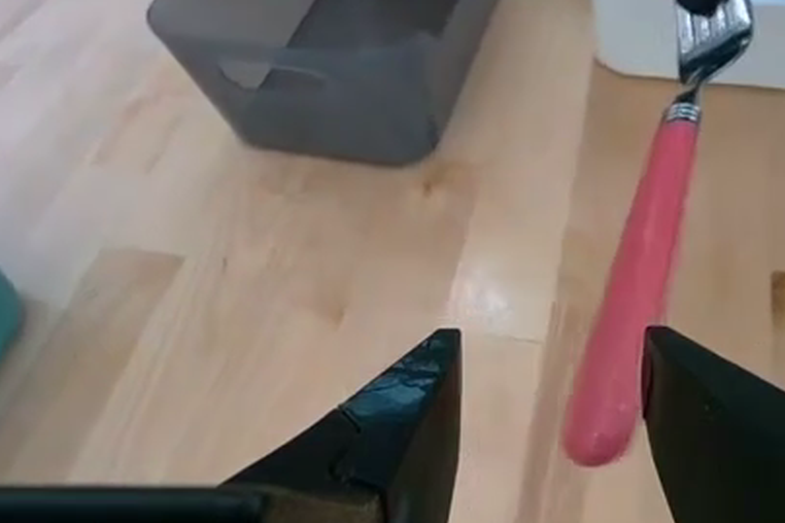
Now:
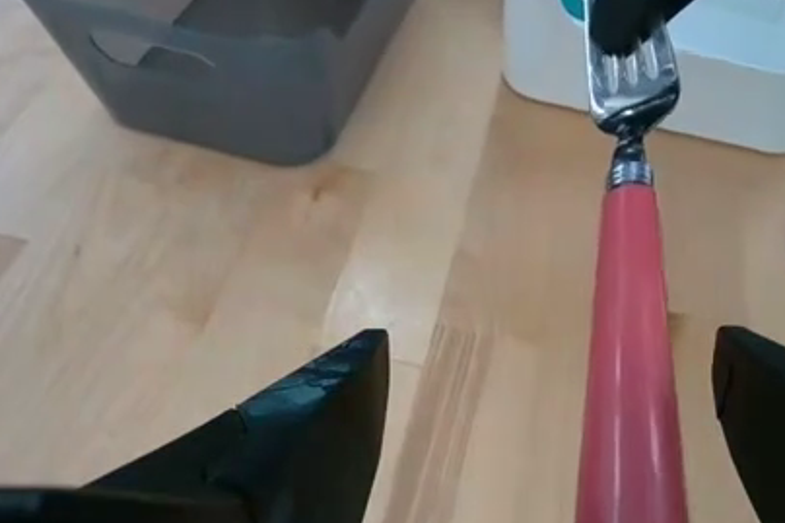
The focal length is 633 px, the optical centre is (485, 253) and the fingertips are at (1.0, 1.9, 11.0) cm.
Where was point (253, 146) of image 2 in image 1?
[365, 151]
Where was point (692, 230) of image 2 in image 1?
out of view
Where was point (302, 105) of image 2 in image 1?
[406, 108]
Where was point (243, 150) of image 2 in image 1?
[357, 156]
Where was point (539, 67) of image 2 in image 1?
[631, 41]
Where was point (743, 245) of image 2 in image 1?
out of view
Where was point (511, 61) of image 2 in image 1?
[603, 39]
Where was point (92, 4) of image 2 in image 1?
[218, 40]
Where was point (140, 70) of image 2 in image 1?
[263, 93]
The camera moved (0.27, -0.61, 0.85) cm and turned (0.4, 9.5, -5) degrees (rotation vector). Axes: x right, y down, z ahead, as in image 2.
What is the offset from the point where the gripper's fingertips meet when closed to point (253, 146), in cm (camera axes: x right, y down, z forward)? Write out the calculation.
Same point in image 1: (365, 151)
Lens distortion: small, but there's too little parallax to triangulate reliably
Depth: about 30.7 cm
Right of the camera = (x - centre x) * depth / focal length = (253 - 485) * 30.7 / 633 = -11.3 cm
Down from the camera = (y - centre y) * depth / focal length = (146 - 253) * 30.7 / 633 = -5.2 cm
Offset = (right, down, depth) - fingertips = (-11.3, -5.2, 30.7) - (1.0, 1.9, 11.0) = (-12.3, -7.1, 19.7) cm
Would the fingertips close on that exact spot? no
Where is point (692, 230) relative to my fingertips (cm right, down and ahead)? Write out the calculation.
Same point in image 1: out of view, so can't triangulate
Depth: about 31.9 cm
Right of the camera = (x - centre x) * depth / focal length = (692 - 485) * 31.9 / 633 = 10.4 cm
Down from the camera = (y - centre y) * depth / focal length = (230 - 253) * 31.9 / 633 = -1.2 cm
Offset = (right, down, depth) - fingertips = (10.4, -1.2, 31.9) - (1.0, 1.9, 11.0) = (9.4, -3.1, 20.9) cm
Would the fingertips close on that exact spot? no
